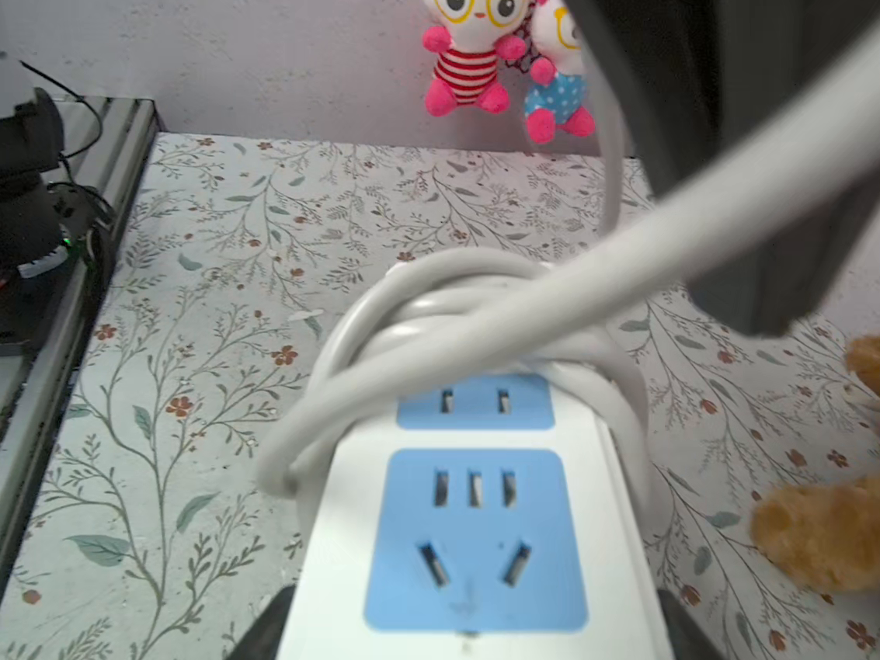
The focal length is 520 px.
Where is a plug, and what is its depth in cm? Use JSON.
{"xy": [447, 588], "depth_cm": 7.6}
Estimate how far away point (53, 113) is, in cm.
34.0
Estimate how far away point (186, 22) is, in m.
0.625
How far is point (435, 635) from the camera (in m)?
0.071
